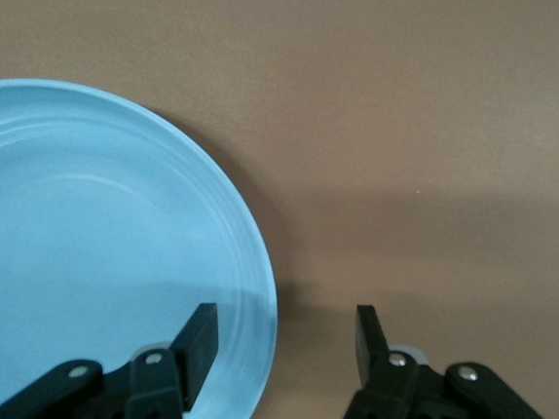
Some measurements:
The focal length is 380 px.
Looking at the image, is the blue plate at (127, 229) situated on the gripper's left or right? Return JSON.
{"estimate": "left"}
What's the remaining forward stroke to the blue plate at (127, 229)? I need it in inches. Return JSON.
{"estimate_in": 0.6}
